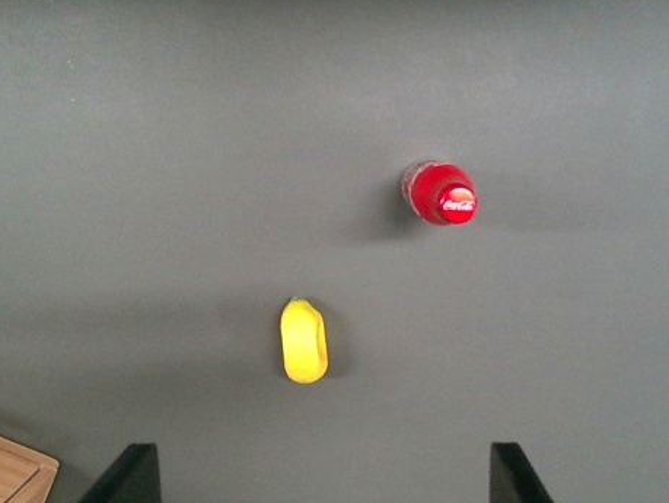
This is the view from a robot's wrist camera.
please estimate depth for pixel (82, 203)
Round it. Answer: Roughly 58 centimetres from the viewpoint.
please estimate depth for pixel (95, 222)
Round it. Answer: Roughly 58 centimetres from the viewpoint.
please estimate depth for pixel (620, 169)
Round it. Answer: Roughly 57 centimetres from the viewpoint.
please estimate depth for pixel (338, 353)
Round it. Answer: Roughly 61 centimetres from the viewpoint.
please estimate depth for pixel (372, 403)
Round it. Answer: Roughly 62 centimetres from the viewpoint.
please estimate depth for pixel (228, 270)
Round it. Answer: Roughly 59 centimetres from the viewpoint.
